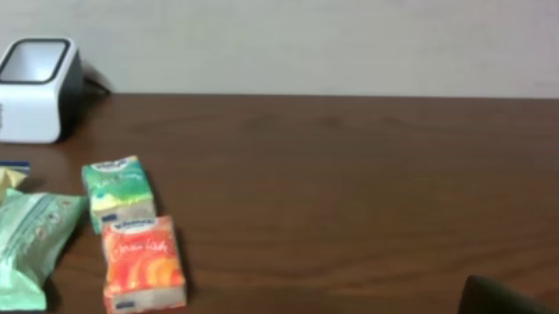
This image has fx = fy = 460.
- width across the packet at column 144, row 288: 0.047 meters
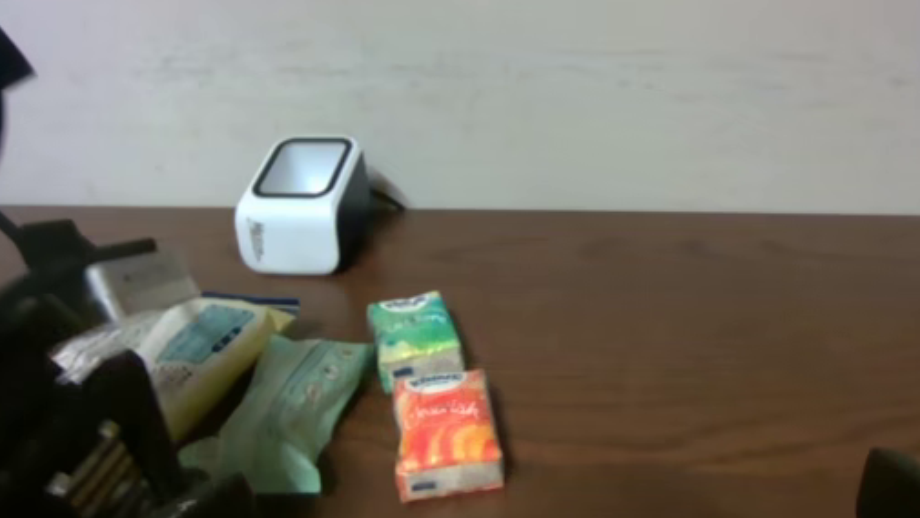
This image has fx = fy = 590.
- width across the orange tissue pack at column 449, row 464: 0.047 meters
